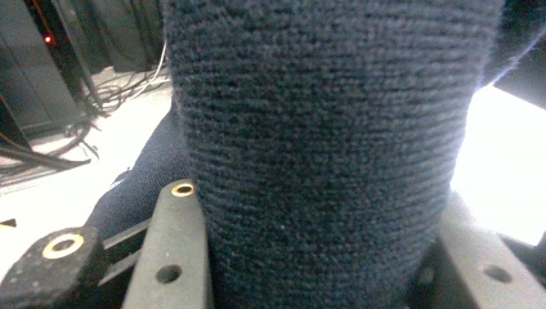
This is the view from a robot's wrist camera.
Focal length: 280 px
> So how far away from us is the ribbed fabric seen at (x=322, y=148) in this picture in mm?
53 mm.
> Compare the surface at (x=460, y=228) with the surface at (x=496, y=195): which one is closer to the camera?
The surface at (x=460, y=228).
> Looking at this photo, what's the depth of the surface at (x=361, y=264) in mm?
62 mm.
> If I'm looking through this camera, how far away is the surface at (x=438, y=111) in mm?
54 mm.
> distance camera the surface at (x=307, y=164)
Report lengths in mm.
55 mm.
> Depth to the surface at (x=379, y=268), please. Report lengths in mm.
63 mm.
